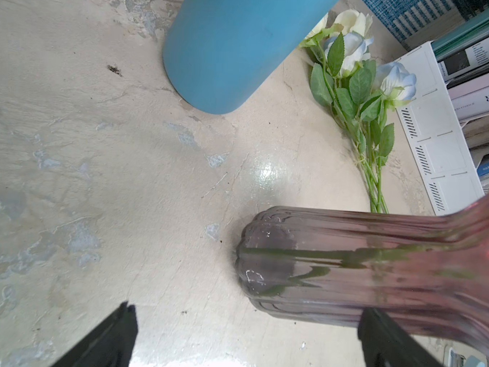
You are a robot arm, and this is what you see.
### Dragging both straight at the camera, does the blue vase at column 249, row 15 reach it before the purple vase at column 470, row 277?
No

### Would a stick that only spans the distance from the camera to the purple vase at column 470, row 277 be long enough to touch the blue vase at column 249, row 15 from the camera?
No

### To list the blue vase at column 249, row 15 after the purple vase at column 470, row 277 when naming things across the image from one edge to the other, which edge, left or right, do you begin at?
Right

### In image pixels, stepping by dx = x of the blue vase at column 249, row 15 minus x of the purple vase at column 470, row 277 moves you which way, left or right?
Left

### If the photo is cropped starting at the lower edge, would the blue vase at column 249, row 15 be removed before the purple vase at column 470, row 277?
No

